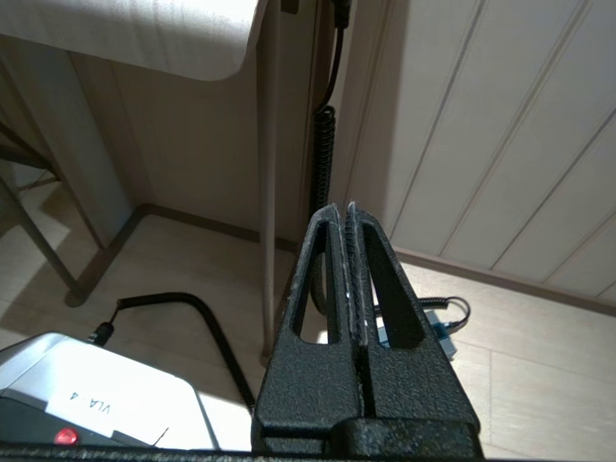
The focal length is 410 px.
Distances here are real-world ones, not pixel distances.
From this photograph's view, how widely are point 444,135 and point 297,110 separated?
11.01 inches

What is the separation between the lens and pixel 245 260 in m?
1.095

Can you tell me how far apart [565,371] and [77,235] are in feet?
4.201

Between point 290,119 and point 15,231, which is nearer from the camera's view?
point 290,119

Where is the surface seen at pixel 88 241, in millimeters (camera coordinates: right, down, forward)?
(-588, 28, 1102)

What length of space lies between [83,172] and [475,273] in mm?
1000

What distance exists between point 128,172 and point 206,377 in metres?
0.573

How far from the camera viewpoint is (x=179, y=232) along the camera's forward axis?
1.131m

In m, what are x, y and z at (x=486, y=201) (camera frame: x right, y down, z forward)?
(0.379, -0.063, 0.878)

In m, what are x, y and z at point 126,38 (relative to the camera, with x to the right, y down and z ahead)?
(-0.127, -0.135, 0.286)

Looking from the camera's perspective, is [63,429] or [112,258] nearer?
[63,429]

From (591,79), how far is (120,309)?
41.17 inches

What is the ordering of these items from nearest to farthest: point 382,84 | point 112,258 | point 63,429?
point 63,429 < point 382,84 < point 112,258

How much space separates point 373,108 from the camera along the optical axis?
2.512ft

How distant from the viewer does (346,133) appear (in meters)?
0.830

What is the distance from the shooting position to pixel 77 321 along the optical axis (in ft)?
3.191

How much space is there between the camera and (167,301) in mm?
1015

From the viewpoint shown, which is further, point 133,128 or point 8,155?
point 8,155

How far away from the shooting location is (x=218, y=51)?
0.897ft

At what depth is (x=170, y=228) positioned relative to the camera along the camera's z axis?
1.138 metres

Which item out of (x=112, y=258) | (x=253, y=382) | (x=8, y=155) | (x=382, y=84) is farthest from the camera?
(x=8, y=155)

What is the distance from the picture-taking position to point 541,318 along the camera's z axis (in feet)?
3.416

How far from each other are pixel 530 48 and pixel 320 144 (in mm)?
359
